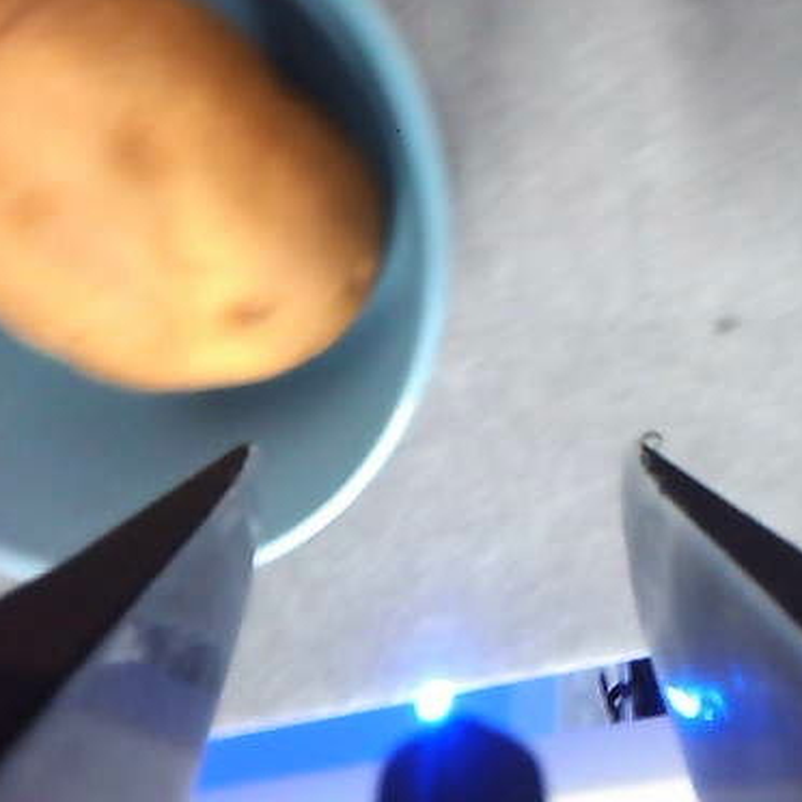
wrist-cam vertical offset from the tool axis to the potato - up by 0.04 meters
jaw tips to the potato forward along the tool axis - 0.03 meters
